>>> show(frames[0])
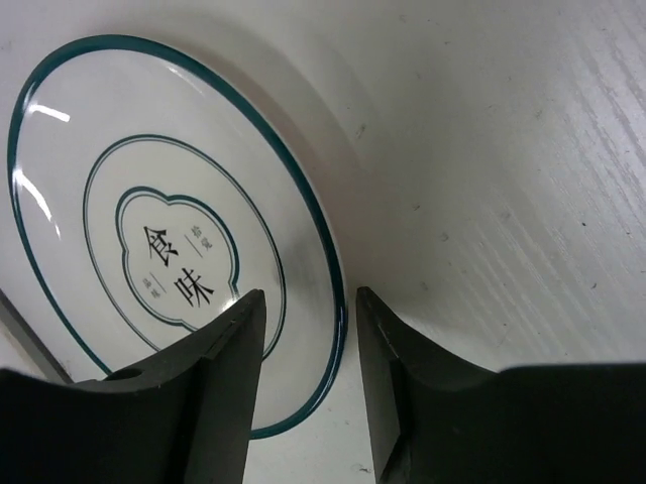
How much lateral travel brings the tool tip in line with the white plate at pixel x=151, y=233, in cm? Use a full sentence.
Seen from the wrist camera, the white plate at pixel x=151, y=233 is offset from the fingertips by 7.2 cm to the left.
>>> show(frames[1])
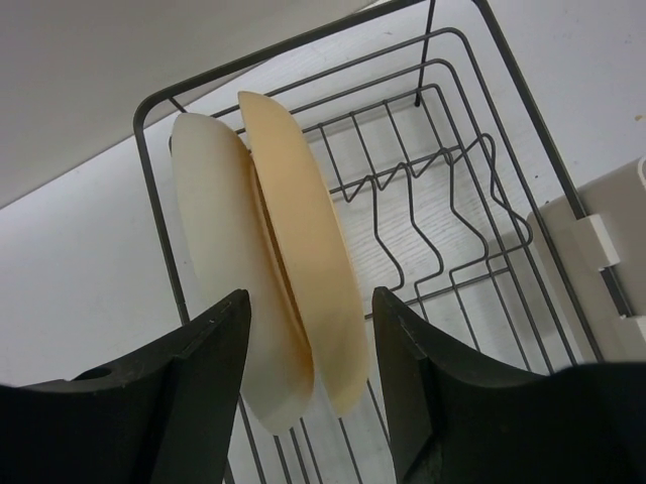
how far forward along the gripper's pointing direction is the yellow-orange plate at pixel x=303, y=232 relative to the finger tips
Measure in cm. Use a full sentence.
Only counting the approach direction, the yellow-orange plate at pixel x=303, y=232 is forward of the fingertip plane by 2.5 cm.
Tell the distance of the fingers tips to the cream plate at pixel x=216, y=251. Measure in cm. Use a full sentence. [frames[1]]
The Euclidean distance from the gripper fingertips to the cream plate at pixel x=216, y=251 is 4.2 cm.
